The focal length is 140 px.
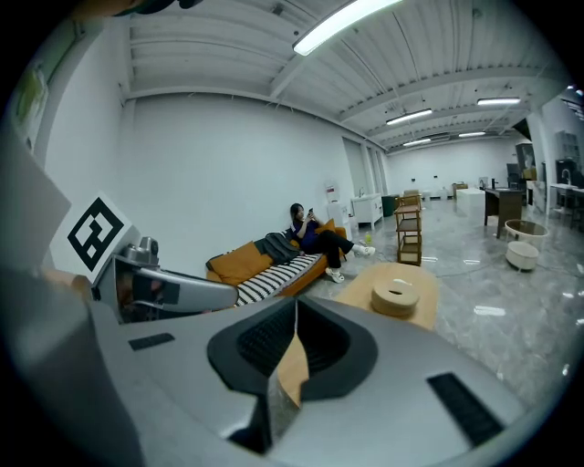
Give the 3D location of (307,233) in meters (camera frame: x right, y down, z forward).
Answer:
(0.157, 0.034, 1.859)

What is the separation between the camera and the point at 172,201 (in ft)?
3.62

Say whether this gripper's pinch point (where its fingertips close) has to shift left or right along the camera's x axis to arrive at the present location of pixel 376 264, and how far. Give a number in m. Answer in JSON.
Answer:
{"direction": "right", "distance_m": 0.597}

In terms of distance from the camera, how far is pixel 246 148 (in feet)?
5.24

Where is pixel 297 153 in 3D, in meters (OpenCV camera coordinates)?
(0.025, -1.292, 2.130)

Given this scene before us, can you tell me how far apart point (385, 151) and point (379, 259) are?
18.375 feet

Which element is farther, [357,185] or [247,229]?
[357,185]

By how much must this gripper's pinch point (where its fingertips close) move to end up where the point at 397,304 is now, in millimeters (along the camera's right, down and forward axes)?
(421, 247, 337)

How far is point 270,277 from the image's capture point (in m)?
1.25

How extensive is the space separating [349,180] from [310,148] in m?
1.43

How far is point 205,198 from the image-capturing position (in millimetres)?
1321

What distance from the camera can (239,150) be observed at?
5.059 feet

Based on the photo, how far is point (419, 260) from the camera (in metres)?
1.25

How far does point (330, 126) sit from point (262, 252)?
331.7 cm

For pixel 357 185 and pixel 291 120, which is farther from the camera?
pixel 357 185

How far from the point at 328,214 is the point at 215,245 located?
2.00 metres

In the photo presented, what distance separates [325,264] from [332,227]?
0.56m

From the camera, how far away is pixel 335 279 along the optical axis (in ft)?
4.96

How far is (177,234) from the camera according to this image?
1.14m

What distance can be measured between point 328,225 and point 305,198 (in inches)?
25.58

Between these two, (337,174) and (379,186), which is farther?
(379,186)

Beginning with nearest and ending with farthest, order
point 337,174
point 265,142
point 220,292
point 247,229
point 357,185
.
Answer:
point 220,292 < point 247,229 < point 265,142 < point 337,174 < point 357,185

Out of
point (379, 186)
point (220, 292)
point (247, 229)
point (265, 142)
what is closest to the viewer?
point (220, 292)

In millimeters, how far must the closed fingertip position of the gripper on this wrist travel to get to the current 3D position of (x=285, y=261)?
1412

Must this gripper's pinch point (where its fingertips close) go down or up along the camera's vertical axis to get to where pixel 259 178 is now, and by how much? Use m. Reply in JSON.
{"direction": "up", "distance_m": 0.746}

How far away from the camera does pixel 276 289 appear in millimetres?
1094

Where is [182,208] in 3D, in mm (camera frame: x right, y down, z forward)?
(-1161, -229, 1176)
